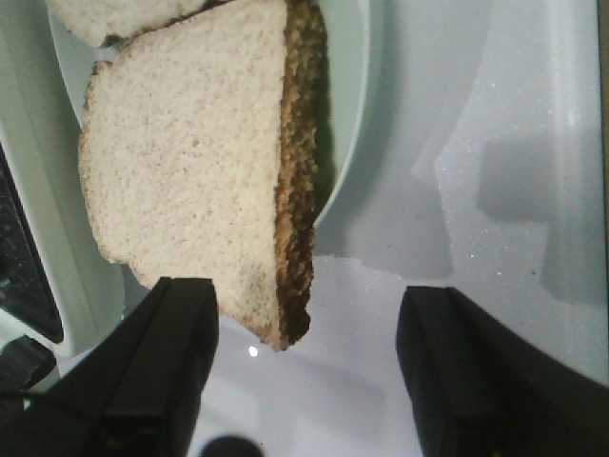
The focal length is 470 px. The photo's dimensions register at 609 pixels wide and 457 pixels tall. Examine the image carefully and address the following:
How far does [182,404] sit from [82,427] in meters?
0.018

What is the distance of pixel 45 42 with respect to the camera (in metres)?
0.231

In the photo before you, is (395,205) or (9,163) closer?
(395,205)

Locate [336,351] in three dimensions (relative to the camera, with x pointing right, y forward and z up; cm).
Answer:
(1.3, 19.5, -6.0)

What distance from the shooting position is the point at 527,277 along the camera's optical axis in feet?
0.436

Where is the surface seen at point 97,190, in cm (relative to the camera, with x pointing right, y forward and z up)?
(-9.8, 22.1, 0.8)

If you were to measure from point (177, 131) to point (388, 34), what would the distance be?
3.40 inches

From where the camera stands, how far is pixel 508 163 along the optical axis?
0.127 m

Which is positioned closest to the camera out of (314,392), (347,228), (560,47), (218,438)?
(560,47)

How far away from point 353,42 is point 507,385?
10.3cm

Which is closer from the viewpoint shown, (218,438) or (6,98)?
(6,98)

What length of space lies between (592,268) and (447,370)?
0.063 metres

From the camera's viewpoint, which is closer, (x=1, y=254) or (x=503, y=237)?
(x=503, y=237)

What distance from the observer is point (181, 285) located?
10.7 cm

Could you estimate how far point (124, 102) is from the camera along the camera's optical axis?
0.204 meters

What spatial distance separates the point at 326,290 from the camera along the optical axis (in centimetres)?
18.7

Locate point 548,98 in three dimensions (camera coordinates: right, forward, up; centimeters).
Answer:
(6.0, 11.6, 2.7)

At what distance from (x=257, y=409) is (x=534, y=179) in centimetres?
19.3

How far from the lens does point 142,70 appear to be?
0.195 meters

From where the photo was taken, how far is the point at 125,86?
0.668 ft

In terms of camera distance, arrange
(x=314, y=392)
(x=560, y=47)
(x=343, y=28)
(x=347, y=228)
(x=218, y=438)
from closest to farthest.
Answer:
(x=560, y=47), (x=343, y=28), (x=347, y=228), (x=314, y=392), (x=218, y=438)

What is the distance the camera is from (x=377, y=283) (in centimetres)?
16.9
